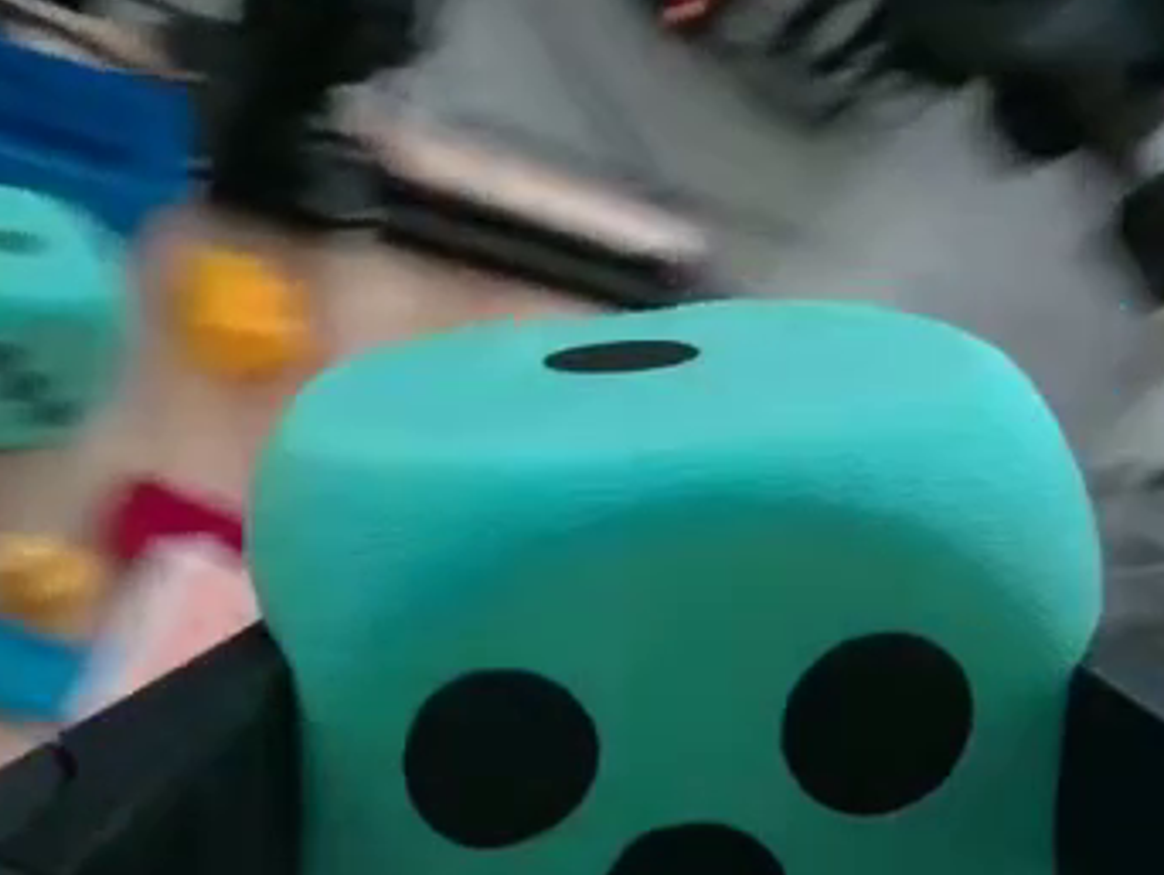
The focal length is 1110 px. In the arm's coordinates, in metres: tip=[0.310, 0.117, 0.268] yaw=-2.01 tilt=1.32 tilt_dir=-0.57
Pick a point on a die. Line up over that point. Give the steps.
Die: pixel (668, 669)
Going straight down, the gripper lands at: (677, 653)
Offset right in the picture ≈ -0.009 m
Offset up in the picture ≈ -0.015 m
Picture right, in the arm's axes = (cos(yaw), sin(yaw)) = (cos(-2.01), sin(-2.01)) = (-0.425, -0.905)
Picture up, in the arm's axes = (-sin(yaw), cos(yaw)) = (0.905, -0.425)
Move = offset right * picture right + offset up * picture up = -0.009 * (-0.425, -0.905) + (-0.015) * (0.905, -0.425) = (-0.010, 0.015) m
New position = tip + move = (0.310, 0.117) + (-0.010, 0.015) = (0.300, 0.132) m
Length of the move = sqrt((-0.010)^2 + 0.015^2) = 0.018 m
Lined up before the move (within 0.02 m)? 0.018 < 0.02, so yes
